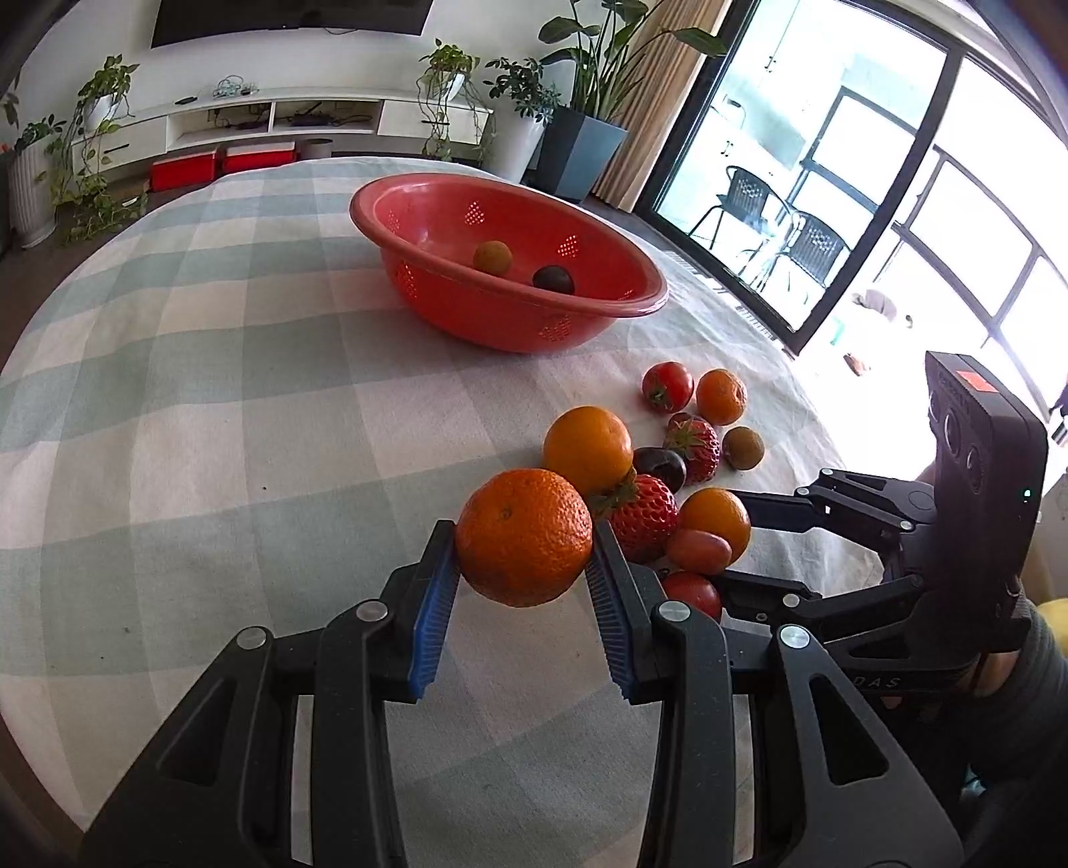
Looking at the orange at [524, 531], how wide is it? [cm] 3.9 cm.
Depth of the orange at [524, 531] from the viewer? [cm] 10.8 cm.
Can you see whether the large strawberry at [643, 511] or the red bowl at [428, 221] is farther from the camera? The red bowl.
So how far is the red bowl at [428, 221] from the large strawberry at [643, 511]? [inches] 9.8 in.
